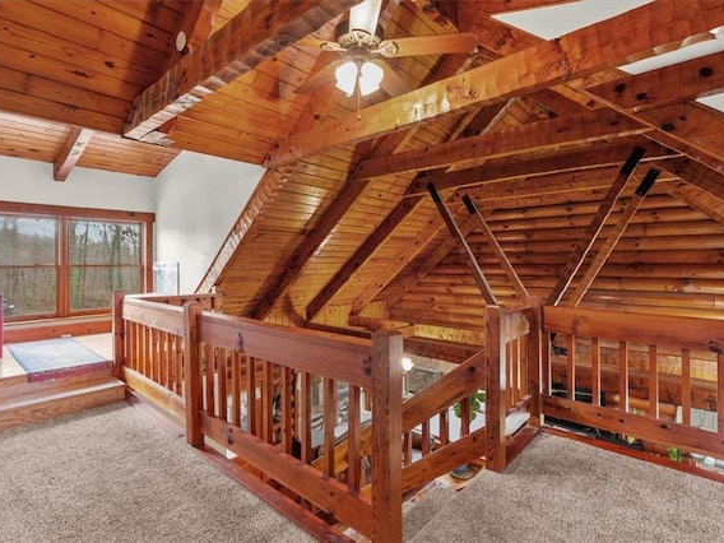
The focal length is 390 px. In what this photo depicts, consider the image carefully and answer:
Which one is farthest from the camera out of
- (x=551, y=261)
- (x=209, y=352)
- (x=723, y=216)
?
(x=551, y=261)

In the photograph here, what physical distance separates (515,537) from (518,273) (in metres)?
4.32

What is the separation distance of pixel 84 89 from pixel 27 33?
15.1 inches

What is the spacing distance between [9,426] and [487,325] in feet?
10.5

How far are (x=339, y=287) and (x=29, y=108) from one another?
3938 millimetres

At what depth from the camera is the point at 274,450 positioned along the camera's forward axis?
1.89m

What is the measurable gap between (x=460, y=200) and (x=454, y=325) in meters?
2.16

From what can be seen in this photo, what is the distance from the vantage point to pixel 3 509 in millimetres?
1728

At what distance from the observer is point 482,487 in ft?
6.54

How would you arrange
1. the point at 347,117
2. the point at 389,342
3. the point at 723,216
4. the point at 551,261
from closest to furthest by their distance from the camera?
the point at 389,342 < the point at 347,117 < the point at 723,216 < the point at 551,261

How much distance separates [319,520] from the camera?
167cm

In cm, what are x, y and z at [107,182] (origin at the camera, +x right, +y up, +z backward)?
(-336, 117, -501)

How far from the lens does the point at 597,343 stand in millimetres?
2513

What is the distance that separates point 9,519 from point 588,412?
312 cm

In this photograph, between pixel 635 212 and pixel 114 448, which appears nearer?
pixel 114 448

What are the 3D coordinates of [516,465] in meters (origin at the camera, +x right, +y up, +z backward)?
(0.86, -1.09, -2.19)

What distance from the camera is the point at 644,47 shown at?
1.57 meters

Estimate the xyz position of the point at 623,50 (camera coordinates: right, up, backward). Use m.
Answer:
(1.07, 0.90, -1.61)

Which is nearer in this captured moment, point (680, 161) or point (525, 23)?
point (525, 23)

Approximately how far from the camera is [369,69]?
2.06 meters

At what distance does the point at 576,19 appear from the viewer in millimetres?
1919

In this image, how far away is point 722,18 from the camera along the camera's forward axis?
1.40 meters

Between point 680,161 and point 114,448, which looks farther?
point 680,161
